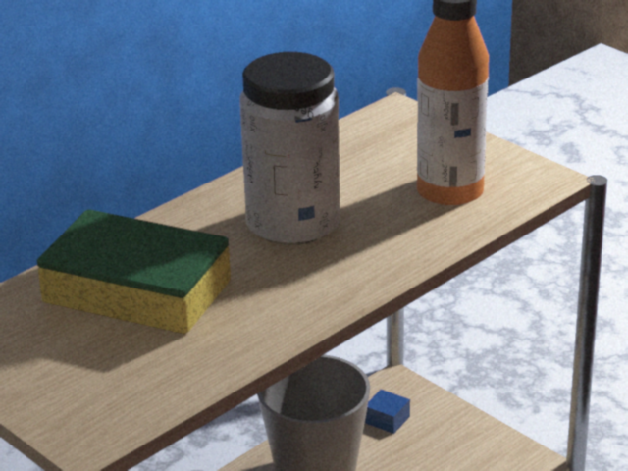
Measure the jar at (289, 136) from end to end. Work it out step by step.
Actual span ~ 13.1 cm
Opposite edges: (287, 52), (292, 244)
Span in the image = sqrt((292 - 287)**2 + (244 - 52)**2) = 192 px
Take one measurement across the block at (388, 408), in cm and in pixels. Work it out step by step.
Actual span ~ 3.3 cm
Opposite edges: (381, 429), (394, 393)
Span in the image = sqrt((394 - 381)**2 + (429 - 393)**2) = 38 px
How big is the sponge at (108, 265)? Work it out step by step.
Actual span ~ 11.9 cm
Opposite edges: (44, 253), (223, 288)
Span in the image = sqrt((223 - 44)**2 + (288 - 253)**2) = 182 px
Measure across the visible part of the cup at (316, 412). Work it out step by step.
Actual span ~ 8.0 cm
Opposite edges: (261, 412), (365, 412)
Span in the image = 365 - 261 = 104 px
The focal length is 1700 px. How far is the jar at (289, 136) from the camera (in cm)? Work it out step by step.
Depth = focal length * actual span / span in the image = 1700 * 13.1 / 192 = 116.0 cm
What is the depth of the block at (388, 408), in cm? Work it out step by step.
Depth = focal length * actual span / span in the image = 1700 * 3.3 / 38 = 147.6 cm
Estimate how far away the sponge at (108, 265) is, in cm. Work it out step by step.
Depth = focal length * actual span / span in the image = 1700 * 11.9 / 182 = 111.2 cm
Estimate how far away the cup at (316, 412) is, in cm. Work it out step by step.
Depth = focal length * actual span / span in the image = 1700 * 8.0 / 104 = 130.8 cm
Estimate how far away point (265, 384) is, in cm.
105.3
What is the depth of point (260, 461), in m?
1.392
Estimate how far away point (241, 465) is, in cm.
138.8
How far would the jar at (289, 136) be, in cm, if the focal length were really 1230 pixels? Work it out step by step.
Depth = focal length * actual span / span in the image = 1230 * 13.1 / 192 = 83.9 cm
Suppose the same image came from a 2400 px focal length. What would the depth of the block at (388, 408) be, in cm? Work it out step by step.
Depth = focal length * actual span / span in the image = 2400 * 3.3 / 38 = 208.4 cm
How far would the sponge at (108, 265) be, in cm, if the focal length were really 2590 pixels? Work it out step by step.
Depth = focal length * actual span / span in the image = 2590 * 11.9 / 182 = 169.3 cm
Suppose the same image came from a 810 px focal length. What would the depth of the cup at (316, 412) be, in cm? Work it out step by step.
Depth = focal length * actual span / span in the image = 810 * 8.0 / 104 = 62.3 cm
